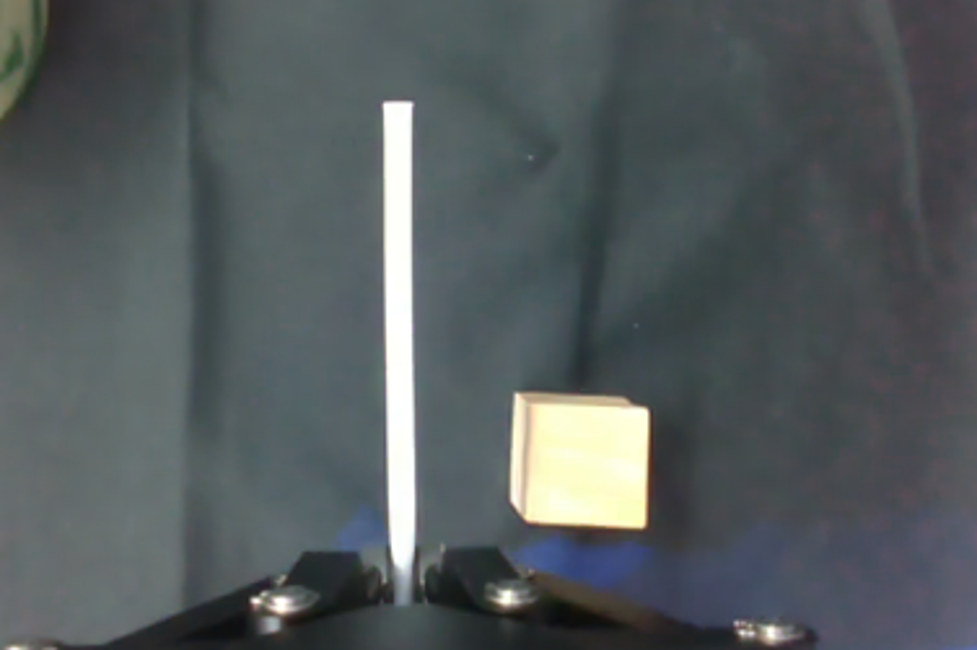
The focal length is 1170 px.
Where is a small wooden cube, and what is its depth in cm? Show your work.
Pixel: (579, 433)
Opposite edges: (511, 458), (646, 463)
Size in the image = sqrt((646 - 511)^2 + (463 - 458)^2) = 135 px
Physical size: about 3.3 cm
Depth = focal length * physical size / size in the image = 1170 * 3.3 / 135 = 28.6 cm
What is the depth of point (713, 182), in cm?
32.2
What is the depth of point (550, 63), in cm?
32.2
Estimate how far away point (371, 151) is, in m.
0.318
